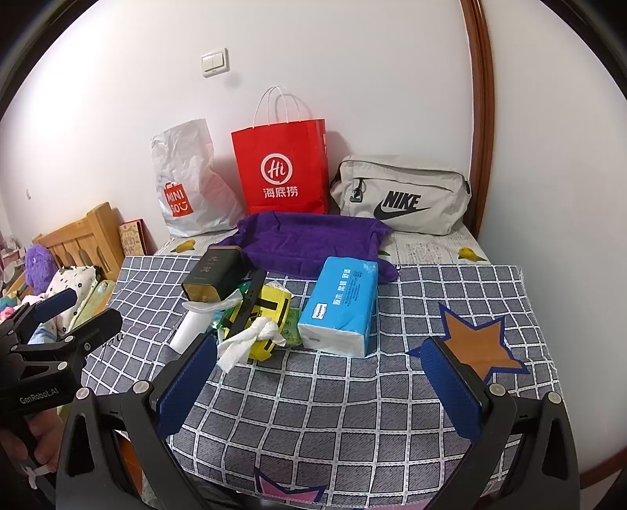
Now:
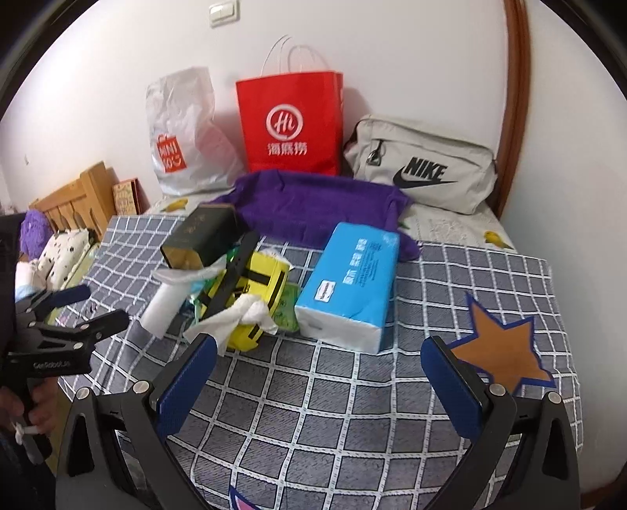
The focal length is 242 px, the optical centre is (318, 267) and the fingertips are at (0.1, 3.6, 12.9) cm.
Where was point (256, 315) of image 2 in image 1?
[269, 332]
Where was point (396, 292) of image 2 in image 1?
[378, 309]
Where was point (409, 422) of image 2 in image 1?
[392, 405]
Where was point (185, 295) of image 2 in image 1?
[209, 322]
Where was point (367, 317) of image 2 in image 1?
[352, 328]
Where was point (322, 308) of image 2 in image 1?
[318, 324]
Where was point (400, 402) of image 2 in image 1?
[384, 390]
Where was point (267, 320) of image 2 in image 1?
[278, 335]
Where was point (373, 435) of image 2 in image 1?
[364, 416]
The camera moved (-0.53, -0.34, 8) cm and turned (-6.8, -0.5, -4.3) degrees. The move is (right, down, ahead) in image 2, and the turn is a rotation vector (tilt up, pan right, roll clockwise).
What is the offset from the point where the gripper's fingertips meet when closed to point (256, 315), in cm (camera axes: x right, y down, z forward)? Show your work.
In image 1: (269, 332)
Lens distortion: too large to triangulate
Depth ≈ 21.2 cm
Right of the camera ≈ -5.7 cm
Down from the camera ≈ 4.4 cm
Offset = (right, down, depth) - fingertips = (-5.7, 4.4, 21.2) - (0.1, 3.6, 12.9) = (-5.8, 0.8, 8.3) cm
Between the fingers? no
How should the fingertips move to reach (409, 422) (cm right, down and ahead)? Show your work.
In image 1: (392, 405)
Lens distortion: too large to triangulate
Depth ≈ 17.4 cm
Right of the camera ≈ 8.2 cm
Down from the camera ≈ 14.0 cm
Offset = (right, down, depth) - fingertips = (8.2, 14.0, 17.4) - (0.1, 3.6, 12.9) = (8.1, 10.4, 4.5) cm
Between the fingers? no
